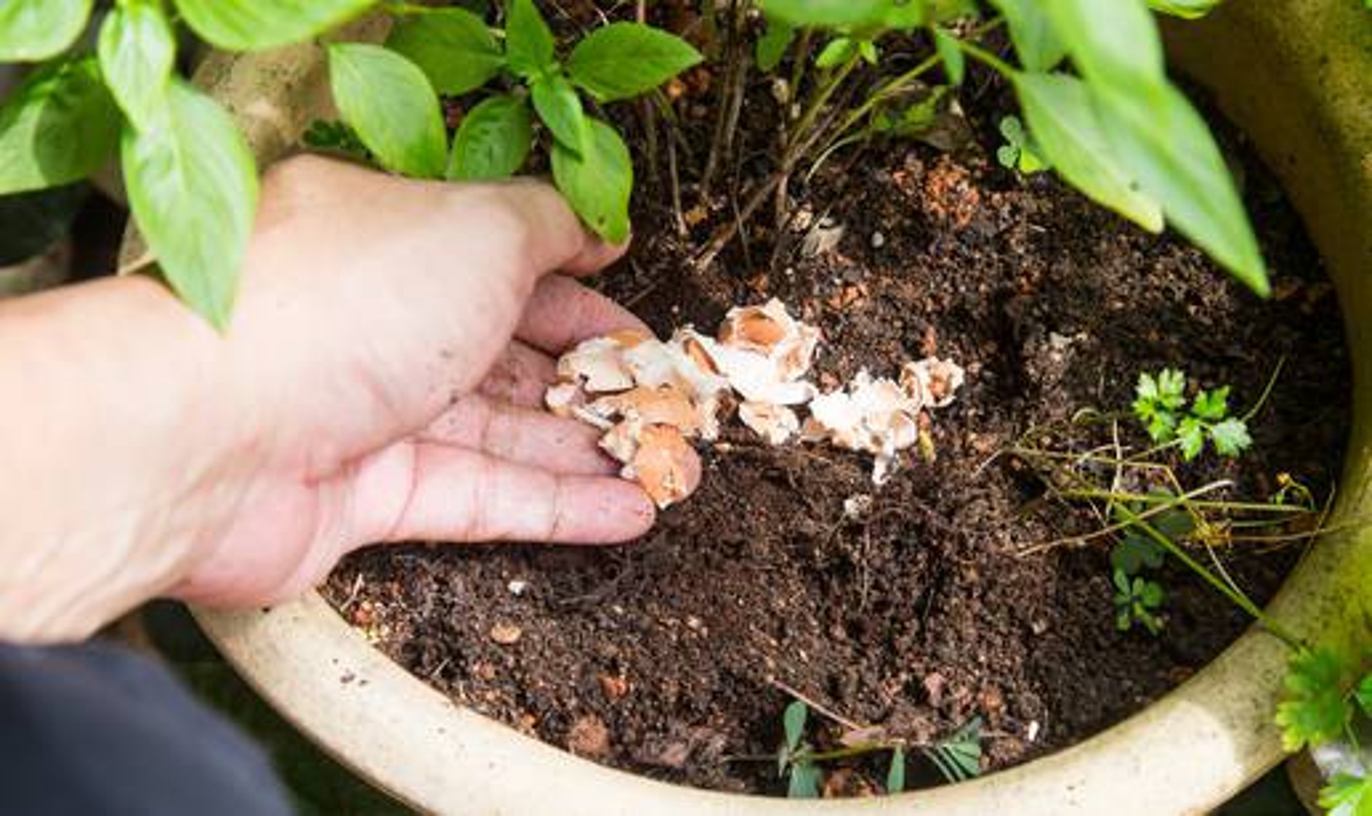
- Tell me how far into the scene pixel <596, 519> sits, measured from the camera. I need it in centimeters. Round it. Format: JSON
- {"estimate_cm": 52}
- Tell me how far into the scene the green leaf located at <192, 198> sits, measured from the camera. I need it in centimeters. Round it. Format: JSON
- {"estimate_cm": 41}
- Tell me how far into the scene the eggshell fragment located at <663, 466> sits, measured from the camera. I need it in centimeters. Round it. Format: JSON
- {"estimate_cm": 53}
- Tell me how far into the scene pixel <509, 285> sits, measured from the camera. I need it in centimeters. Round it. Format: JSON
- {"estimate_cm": 50}
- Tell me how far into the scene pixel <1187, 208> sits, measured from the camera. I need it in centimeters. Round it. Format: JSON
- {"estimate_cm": 36}
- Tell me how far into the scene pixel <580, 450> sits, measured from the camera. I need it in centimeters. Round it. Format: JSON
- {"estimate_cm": 54}
